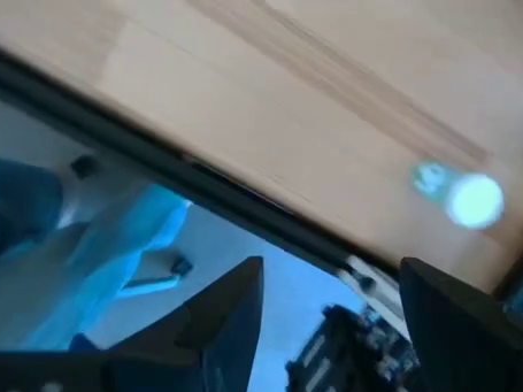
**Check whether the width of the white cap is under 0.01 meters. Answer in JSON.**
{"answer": false}

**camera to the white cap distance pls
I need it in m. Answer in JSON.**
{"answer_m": 0.186}

